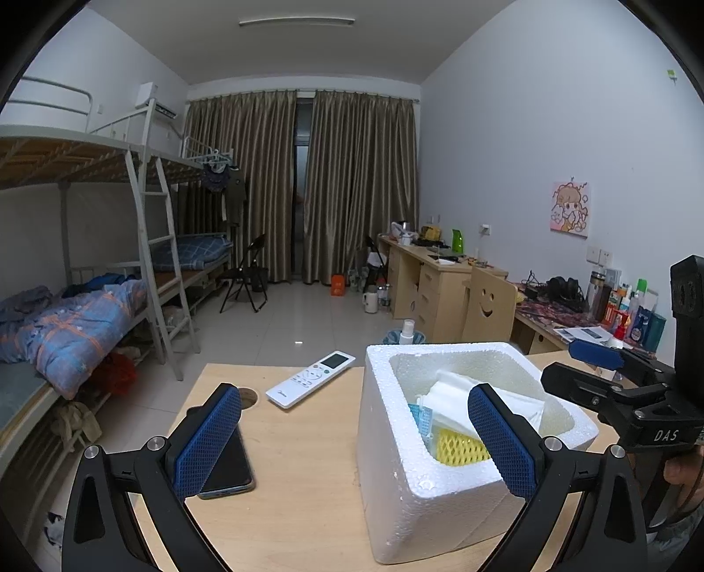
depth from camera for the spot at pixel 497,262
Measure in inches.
About 73.0 inches
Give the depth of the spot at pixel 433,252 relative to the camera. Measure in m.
About 2.233 metres
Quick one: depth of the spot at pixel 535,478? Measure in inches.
About 2.1 inches
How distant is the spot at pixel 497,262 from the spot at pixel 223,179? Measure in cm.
About 263.4 centimetres
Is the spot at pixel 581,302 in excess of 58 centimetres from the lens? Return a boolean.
True
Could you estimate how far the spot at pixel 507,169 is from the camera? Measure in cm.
About 160.2 centimetres
